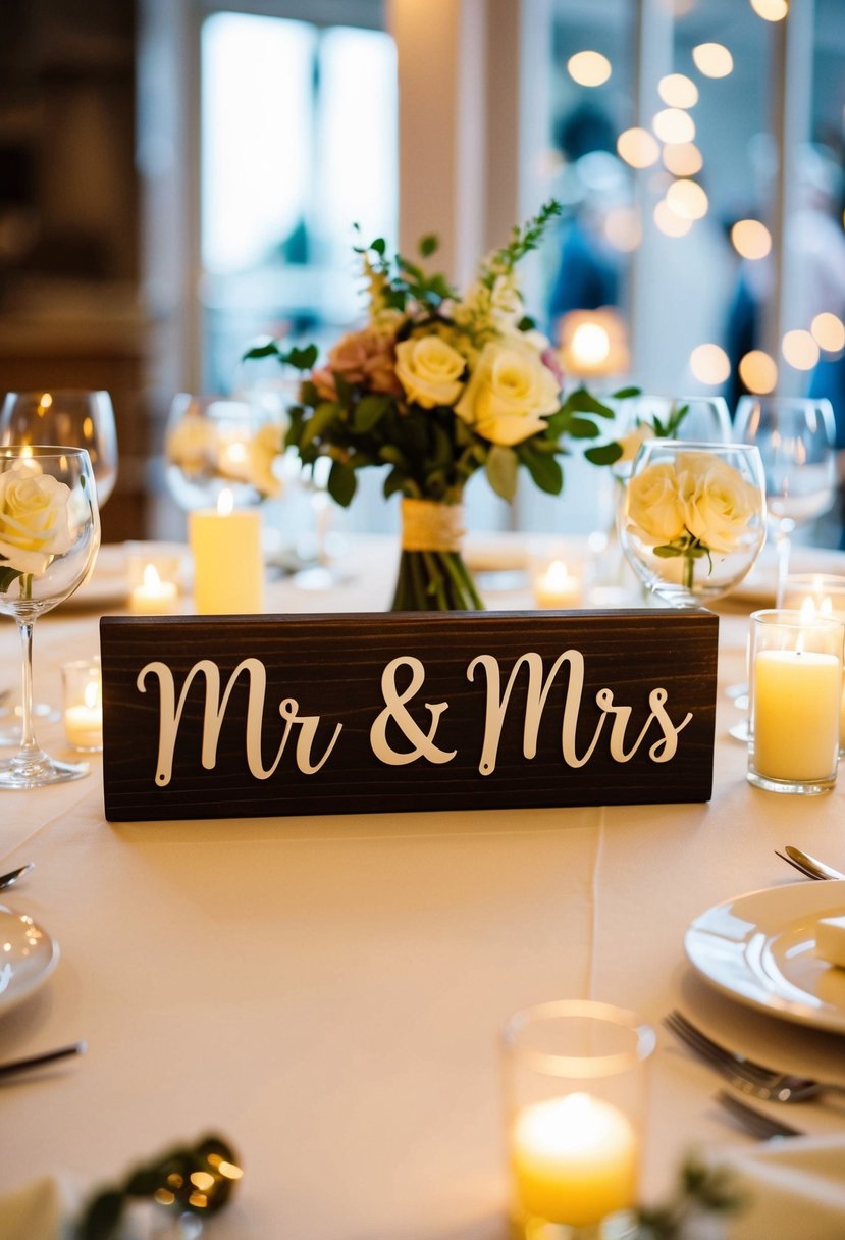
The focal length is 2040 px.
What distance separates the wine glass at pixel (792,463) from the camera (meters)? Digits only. 1.606
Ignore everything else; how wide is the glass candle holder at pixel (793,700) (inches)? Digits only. 2.1
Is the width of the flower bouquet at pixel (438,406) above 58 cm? No.
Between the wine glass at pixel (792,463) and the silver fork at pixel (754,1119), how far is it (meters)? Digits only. 0.810
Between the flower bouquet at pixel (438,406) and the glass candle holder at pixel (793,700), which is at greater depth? flower bouquet
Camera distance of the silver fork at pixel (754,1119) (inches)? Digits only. 34.8
